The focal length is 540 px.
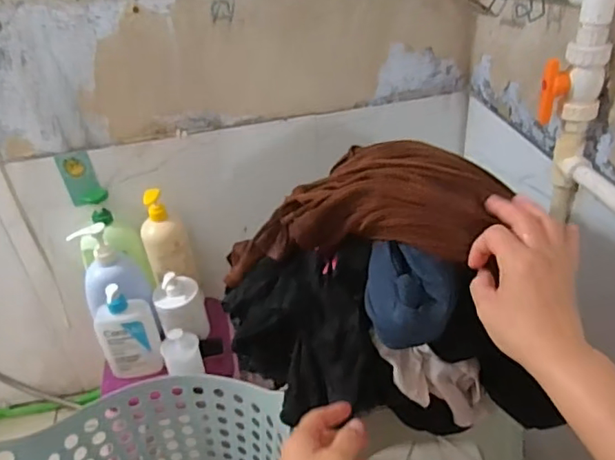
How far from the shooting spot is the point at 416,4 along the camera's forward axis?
0.94 metres

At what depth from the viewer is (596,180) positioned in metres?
0.69

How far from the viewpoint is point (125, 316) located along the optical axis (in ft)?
3.00

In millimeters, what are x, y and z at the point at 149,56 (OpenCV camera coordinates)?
(-264, -289, 905)

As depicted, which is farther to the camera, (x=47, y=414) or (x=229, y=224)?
(x=47, y=414)

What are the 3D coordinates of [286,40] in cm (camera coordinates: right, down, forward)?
(-3.7, -33.0, 94.5)

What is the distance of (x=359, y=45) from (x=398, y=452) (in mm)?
840

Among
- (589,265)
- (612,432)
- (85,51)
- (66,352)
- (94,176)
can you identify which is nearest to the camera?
(612,432)

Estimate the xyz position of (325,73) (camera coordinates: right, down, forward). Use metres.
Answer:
(0.032, -0.289, 1.001)

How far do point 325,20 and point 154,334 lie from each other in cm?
62.5

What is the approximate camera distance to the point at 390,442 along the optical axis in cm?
120.3

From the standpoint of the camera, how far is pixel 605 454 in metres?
0.36

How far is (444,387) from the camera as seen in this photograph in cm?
56.6

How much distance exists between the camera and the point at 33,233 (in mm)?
1025

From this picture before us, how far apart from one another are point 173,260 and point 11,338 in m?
0.46

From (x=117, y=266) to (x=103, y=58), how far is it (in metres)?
0.35

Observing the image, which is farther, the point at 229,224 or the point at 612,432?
the point at 229,224

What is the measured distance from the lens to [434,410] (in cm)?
59.5

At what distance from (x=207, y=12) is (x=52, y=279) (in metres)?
0.59

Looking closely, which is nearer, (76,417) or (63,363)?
(76,417)

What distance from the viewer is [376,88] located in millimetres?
1033

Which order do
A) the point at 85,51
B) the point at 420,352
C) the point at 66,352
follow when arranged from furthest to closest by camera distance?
the point at 66,352 → the point at 85,51 → the point at 420,352

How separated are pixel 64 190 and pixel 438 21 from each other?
2.467ft
